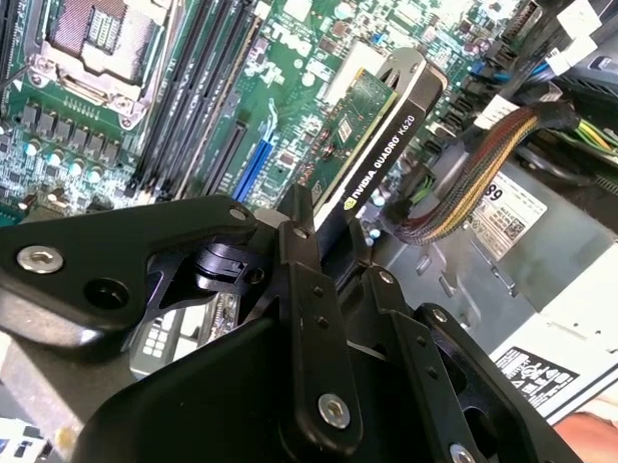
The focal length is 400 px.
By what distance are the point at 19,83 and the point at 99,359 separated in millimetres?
261

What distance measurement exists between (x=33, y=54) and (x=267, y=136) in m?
0.15

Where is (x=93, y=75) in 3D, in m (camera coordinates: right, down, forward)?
(-0.133, -0.097, 0.242)

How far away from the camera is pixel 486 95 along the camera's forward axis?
252mm

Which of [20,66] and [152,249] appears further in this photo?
[20,66]

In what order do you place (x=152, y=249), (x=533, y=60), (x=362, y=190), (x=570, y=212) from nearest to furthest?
(x=152, y=249) < (x=362, y=190) < (x=570, y=212) < (x=533, y=60)

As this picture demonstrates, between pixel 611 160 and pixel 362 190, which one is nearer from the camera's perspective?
pixel 362 190

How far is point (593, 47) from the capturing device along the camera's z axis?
203 mm

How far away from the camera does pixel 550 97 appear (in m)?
0.24

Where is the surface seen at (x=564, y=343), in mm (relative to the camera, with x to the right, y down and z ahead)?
(126, 55, 194)

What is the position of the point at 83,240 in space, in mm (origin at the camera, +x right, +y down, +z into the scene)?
(-42, 2, 72)

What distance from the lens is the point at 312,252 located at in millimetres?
110

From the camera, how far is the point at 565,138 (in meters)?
0.25

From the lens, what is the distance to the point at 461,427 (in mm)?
72

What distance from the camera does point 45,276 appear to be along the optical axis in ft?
0.20

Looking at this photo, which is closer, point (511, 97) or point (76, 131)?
point (511, 97)

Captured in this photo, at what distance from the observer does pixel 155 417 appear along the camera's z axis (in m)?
0.06

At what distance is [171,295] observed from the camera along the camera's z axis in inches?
3.85

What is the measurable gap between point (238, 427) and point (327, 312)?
1.26 inches

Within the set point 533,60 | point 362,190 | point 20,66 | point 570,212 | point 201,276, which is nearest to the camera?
point 201,276

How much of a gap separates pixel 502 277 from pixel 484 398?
0.13 m

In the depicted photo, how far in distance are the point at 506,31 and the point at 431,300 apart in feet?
0.58

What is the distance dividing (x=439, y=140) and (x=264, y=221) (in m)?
0.20
